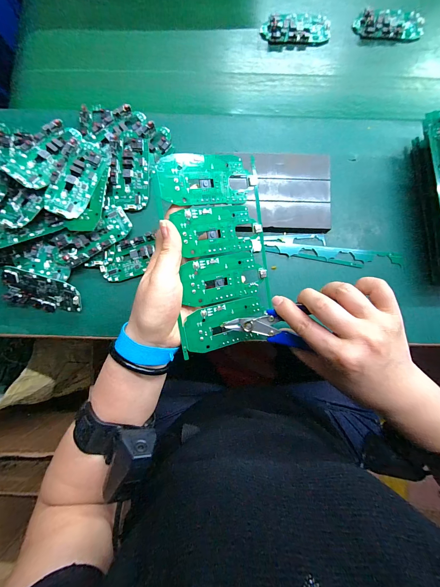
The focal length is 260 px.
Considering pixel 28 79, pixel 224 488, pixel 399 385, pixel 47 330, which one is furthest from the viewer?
pixel 28 79

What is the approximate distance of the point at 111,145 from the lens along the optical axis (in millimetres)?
328

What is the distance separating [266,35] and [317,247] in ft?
1.052

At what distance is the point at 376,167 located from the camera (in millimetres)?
345

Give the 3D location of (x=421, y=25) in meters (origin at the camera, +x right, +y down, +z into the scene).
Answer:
(0.287, -0.383, 0.373)

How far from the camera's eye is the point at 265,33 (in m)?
0.376

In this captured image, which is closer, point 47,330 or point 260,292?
point 260,292

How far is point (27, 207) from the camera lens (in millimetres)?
301

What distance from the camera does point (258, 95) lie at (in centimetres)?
36.3

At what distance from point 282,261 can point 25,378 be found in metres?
0.462

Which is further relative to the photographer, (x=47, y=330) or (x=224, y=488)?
(x=47, y=330)

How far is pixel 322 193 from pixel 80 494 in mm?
421

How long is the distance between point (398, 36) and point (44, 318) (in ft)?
2.030

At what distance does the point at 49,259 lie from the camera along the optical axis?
31.8cm

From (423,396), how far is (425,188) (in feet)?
0.875

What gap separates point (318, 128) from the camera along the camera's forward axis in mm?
353

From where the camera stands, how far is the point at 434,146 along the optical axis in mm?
299

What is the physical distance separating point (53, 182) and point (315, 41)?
1.341ft

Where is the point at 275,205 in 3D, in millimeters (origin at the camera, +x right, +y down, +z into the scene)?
(70, -112, 333)

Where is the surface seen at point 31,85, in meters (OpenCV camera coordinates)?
(-0.265, -0.292, 0.367)

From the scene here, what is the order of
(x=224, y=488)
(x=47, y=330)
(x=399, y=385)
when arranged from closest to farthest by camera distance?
(x=399, y=385), (x=224, y=488), (x=47, y=330)

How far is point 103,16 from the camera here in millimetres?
397
